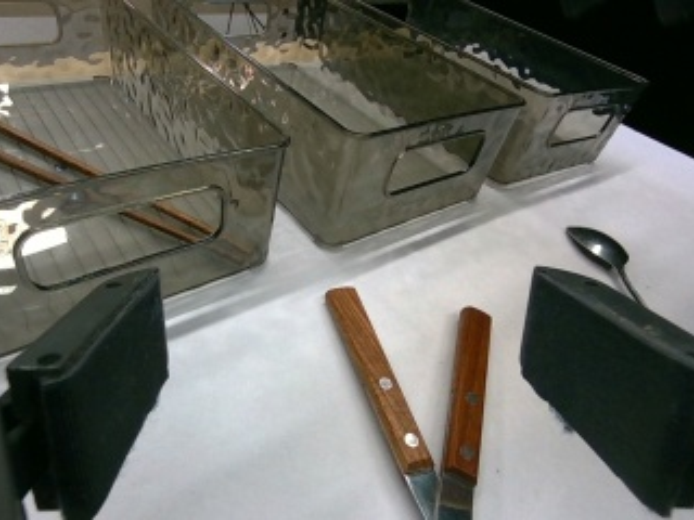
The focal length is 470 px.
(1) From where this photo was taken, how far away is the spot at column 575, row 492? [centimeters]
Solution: 20.1 centimeters
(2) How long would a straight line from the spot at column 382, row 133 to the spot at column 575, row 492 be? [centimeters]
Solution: 18.2 centimeters
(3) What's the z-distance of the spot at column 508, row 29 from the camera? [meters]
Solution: 0.496 meters
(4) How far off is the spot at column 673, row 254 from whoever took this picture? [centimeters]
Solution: 36.5 centimeters
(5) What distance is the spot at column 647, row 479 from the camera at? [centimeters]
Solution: 6.6 centimeters
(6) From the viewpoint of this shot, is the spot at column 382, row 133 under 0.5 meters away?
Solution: yes
